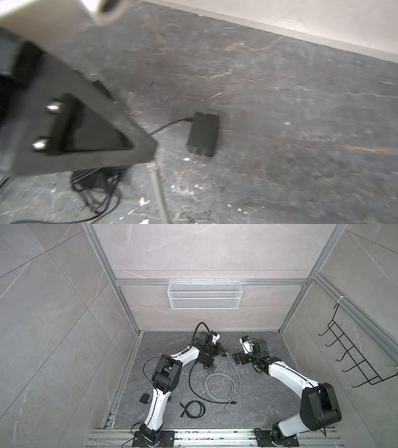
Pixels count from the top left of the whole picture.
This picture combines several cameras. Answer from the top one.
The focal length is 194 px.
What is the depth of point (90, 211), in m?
0.250
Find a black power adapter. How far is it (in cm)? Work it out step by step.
Pixel: (203, 134)
Edge pixels: (189, 131), (218, 137)
Size in the image = sqrt((218 - 189)^2 + (137 - 131)^2) = 30 px
True size: about 3.9 cm
Distance = focal length * true size / size in the image = 194 * 3.9 / 30 = 25.2 cm
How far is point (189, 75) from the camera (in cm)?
32.6
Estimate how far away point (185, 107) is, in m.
0.302
